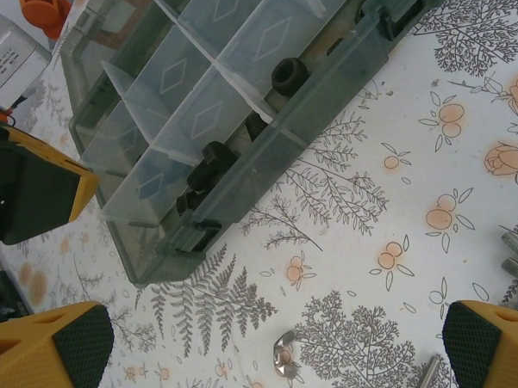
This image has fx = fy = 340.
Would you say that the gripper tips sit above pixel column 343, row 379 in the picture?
Yes.
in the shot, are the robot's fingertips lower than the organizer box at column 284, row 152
Yes.
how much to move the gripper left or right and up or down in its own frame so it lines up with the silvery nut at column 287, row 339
The gripper should go 6 mm right and 107 mm down.
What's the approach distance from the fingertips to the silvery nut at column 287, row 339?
85 mm ahead.
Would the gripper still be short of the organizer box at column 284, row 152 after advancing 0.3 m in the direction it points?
no
